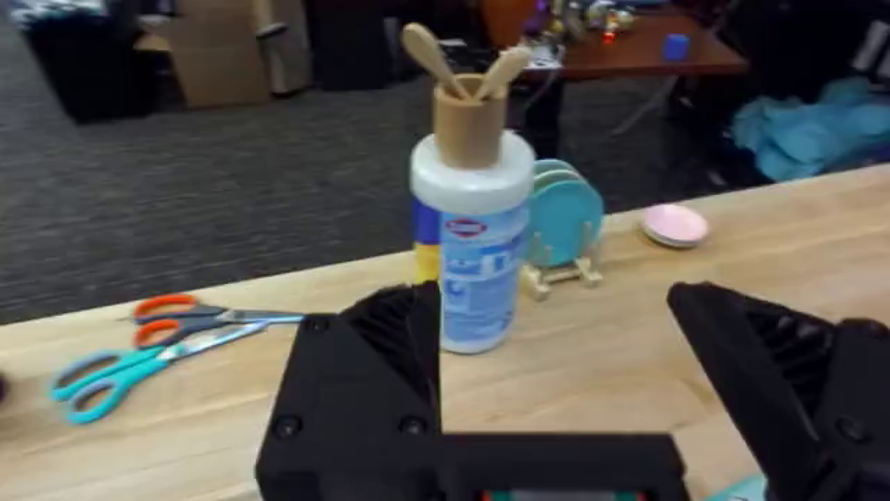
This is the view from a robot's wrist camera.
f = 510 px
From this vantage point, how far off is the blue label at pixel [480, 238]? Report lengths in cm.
About 43.4 centimetres.
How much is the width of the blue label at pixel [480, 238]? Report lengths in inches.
Around 2.9 inches across.
